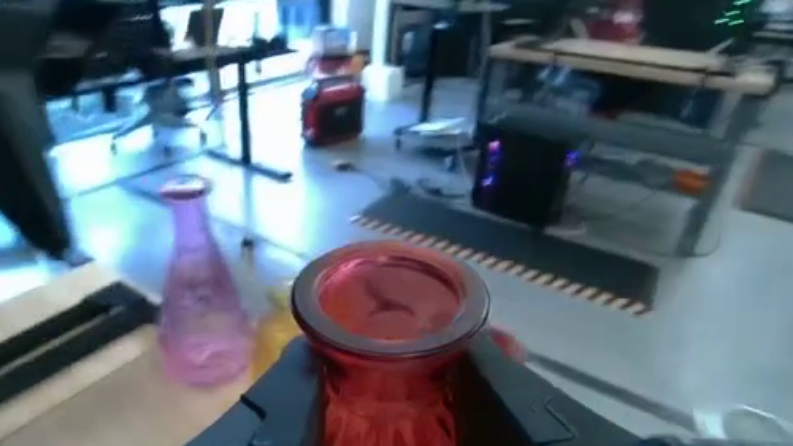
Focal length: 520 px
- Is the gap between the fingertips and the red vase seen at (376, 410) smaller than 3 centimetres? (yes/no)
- yes
